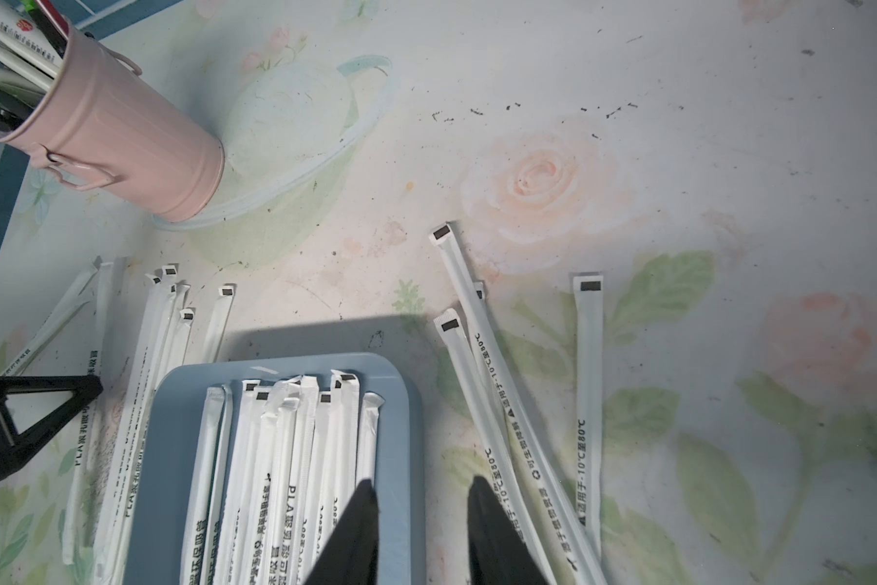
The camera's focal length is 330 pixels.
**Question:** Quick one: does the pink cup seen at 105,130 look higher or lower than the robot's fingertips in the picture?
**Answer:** higher

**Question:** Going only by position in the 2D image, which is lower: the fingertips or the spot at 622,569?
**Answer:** the spot at 622,569

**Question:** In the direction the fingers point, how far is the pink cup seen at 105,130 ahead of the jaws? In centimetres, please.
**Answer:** 20.4 centimetres

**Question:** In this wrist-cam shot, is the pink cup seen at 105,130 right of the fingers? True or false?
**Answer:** false

